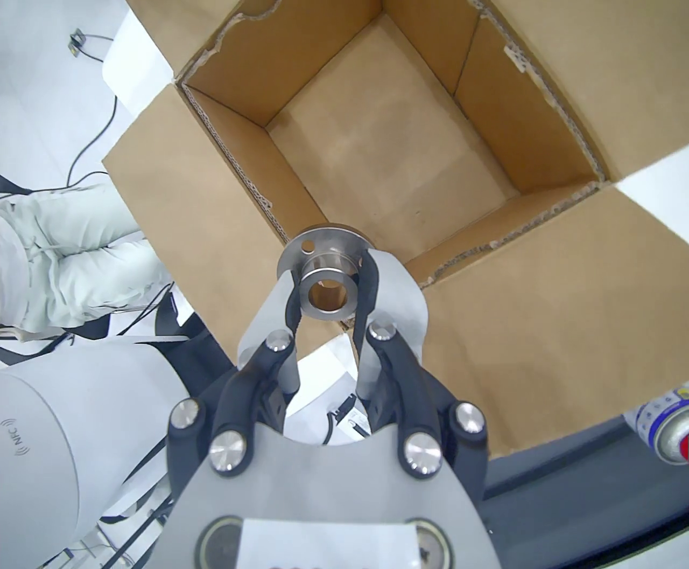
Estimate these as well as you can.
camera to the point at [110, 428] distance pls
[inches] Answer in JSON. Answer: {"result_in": 11.1}
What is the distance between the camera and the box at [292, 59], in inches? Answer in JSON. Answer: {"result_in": 11.5}
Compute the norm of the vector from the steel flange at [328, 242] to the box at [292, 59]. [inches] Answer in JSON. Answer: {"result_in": 11.9}
